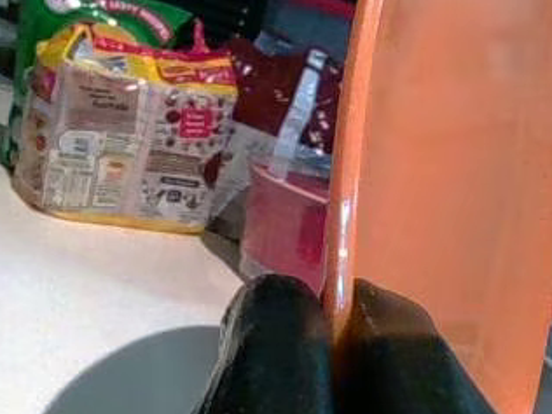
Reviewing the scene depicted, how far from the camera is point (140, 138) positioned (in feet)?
1.693

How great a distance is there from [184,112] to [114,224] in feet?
0.320

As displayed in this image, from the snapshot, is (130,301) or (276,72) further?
(276,72)

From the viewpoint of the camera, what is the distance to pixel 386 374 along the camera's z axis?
0.071 meters

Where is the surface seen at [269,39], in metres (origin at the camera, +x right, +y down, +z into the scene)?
(-0.005, -0.145, 0.630)

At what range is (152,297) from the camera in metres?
0.425

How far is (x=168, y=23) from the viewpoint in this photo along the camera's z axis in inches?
23.81

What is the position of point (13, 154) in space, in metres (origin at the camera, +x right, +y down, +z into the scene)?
(-0.210, -0.041, 0.567)

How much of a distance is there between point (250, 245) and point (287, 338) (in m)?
0.432

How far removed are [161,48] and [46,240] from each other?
213 mm

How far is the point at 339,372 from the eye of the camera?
82mm

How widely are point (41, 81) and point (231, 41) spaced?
7.22 inches

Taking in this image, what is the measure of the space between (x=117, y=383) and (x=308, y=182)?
0.247 meters

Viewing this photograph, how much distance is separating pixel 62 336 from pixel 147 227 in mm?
206

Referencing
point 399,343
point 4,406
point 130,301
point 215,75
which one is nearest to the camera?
point 399,343

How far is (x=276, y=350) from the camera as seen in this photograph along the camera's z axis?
0.232ft

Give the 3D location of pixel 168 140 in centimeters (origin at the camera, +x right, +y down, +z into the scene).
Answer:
(-7.9, -4.8, 52.6)

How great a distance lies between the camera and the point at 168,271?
477 mm

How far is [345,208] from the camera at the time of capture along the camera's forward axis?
8.7 cm

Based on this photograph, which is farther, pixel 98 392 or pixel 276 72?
pixel 276 72

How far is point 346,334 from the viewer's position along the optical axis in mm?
83

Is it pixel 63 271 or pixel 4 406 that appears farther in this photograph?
pixel 63 271

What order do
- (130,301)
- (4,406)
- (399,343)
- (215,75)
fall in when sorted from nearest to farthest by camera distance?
(399,343) → (4,406) → (130,301) → (215,75)
